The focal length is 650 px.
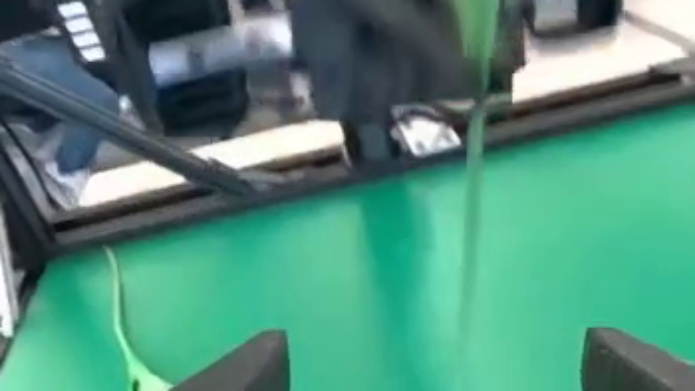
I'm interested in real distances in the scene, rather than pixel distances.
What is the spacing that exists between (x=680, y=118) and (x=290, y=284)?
428 mm

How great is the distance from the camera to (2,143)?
0.63 meters

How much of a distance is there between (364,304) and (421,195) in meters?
0.16

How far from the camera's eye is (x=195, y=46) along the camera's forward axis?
0.672 feet

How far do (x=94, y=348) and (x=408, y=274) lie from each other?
269mm

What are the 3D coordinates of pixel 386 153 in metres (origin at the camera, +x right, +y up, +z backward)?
(0.040, 0.042, -0.667)

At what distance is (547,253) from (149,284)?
1.167 ft

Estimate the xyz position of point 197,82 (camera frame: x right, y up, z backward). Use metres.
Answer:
(-0.047, 0.035, -0.208)

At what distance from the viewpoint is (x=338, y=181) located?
2.175 feet

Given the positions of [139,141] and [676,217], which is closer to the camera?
[676,217]

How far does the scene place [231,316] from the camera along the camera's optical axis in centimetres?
53.2

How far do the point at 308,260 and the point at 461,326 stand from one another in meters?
0.17

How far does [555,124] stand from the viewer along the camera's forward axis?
2.191 feet

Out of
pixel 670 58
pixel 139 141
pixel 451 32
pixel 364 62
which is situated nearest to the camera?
pixel 451 32

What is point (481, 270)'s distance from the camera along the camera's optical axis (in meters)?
0.51

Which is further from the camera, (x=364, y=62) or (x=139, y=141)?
(x=139, y=141)

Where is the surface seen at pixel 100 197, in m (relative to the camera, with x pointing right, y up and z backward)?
(-0.279, -0.003, -0.741)

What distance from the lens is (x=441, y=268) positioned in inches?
20.64

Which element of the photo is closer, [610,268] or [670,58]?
[610,268]

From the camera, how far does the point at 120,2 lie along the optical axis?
19.1cm

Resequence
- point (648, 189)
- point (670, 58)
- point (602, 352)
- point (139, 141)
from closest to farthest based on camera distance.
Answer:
1. point (602, 352)
2. point (648, 189)
3. point (139, 141)
4. point (670, 58)

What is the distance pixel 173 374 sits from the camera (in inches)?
19.16

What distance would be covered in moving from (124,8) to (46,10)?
2.00 meters
